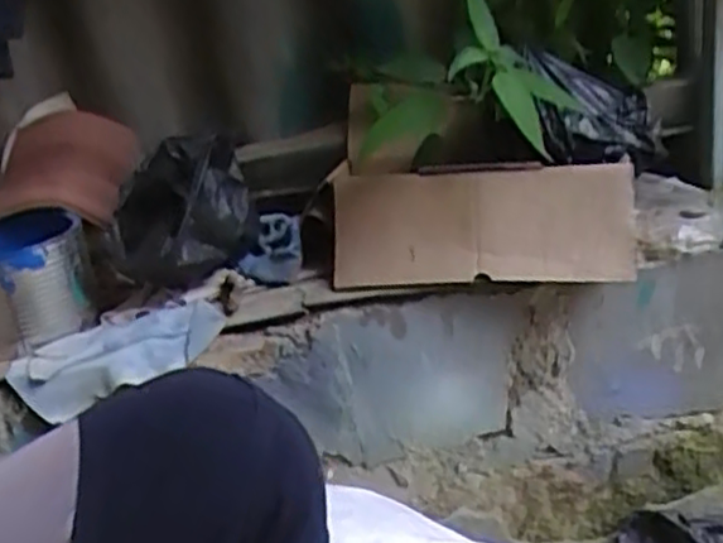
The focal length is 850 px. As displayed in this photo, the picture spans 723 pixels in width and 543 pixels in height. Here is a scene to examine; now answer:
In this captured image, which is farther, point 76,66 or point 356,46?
point 76,66

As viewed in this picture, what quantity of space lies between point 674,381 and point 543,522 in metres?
0.23

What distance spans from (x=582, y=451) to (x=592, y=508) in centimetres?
7.5

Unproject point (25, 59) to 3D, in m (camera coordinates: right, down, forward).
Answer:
(-0.449, -0.283, 1.159)

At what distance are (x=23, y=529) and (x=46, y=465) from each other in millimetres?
30

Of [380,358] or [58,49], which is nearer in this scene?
[380,358]

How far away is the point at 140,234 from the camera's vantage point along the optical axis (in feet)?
3.13

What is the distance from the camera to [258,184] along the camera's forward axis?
1.09 meters

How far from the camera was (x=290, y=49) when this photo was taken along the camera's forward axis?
1144 mm

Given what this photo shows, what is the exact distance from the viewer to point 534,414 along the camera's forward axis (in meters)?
0.99

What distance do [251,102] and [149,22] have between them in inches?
6.71

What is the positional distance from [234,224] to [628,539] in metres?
0.58

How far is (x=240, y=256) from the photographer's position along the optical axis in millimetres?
956

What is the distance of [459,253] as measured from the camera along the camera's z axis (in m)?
0.90

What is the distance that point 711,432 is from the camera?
101.8cm

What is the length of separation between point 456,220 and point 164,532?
1.910 ft

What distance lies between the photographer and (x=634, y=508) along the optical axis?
1012 mm

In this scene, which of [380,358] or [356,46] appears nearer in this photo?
[380,358]

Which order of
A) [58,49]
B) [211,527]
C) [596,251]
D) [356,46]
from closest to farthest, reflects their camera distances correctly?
[211,527] < [596,251] < [356,46] < [58,49]

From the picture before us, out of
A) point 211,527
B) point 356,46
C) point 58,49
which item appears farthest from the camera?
point 58,49

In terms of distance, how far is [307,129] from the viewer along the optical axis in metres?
1.16

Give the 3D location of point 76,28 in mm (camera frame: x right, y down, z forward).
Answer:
(-385, -329, 1168)

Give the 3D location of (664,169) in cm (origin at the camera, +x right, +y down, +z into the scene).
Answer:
(38.1, -12.8, 105.5)
